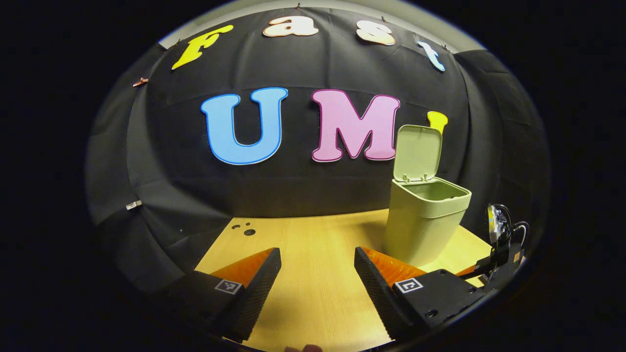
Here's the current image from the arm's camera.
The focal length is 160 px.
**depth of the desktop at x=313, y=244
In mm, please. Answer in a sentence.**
Relative to the camera, the desktop at x=313, y=244 sits at a depth of 543 mm.

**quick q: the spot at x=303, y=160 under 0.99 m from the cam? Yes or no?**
Yes.

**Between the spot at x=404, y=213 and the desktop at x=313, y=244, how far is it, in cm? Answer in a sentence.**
In the real scene, the desktop at x=313, y=244 and the spot at x=404, y=213 are separated by 35.1 cm, point to point.

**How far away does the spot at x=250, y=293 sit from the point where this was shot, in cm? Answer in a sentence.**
From where the picture was taken, the spot at x=250, y=293 is about 6.7 cm away.

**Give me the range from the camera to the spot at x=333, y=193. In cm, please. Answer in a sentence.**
The spot at x=333, y=193 sits 65.6 cm from the camera.

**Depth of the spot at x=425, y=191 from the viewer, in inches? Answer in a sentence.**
Measured from the camera, the spot at x=425, y=191 is 18.3 in away.

